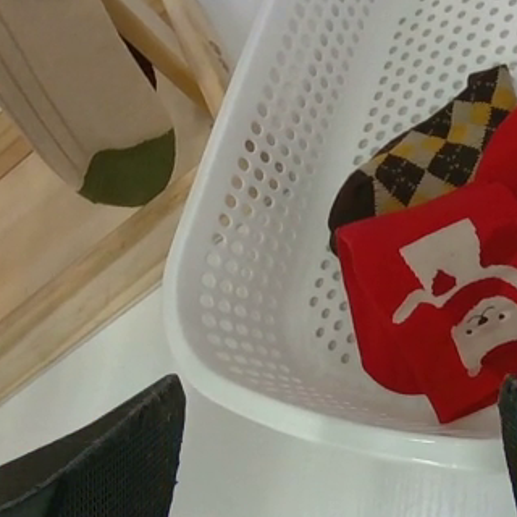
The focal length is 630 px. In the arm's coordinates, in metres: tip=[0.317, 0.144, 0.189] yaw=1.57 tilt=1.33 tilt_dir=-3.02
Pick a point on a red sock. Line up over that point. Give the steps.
Red sock: at (459, 302)
Where the gripper would land: (454, 458)
Offset right in the image ~ -0.002 m
Offset up in the image ~ 0.076 m
Image right, in the arm's axes = (cos(yaw), sin(yaw)) = (cos(1.57), sin(1.57)) = (0.001, 1.000)
Image up, in the arm's axes = (-sin(yaw), cos(yaw)) = (-1.000, 0.001)
Move = offset right * image right + offset up * image up = -0.002 * (0.001, 1.000) + 0.076 * (-1.000, 0.001) = (-0.076, -0.002) m
Goal = tip + move = (0.317, 0.144) + (-0.076, -0.002) = (0.241, 0.142) m
Length of the move = sqrt((-0.076)**2 + (-0.002)**2) = 0.076 m
Lined up before the move (within 0.02 m)? 0.076 >= 0.02, so no
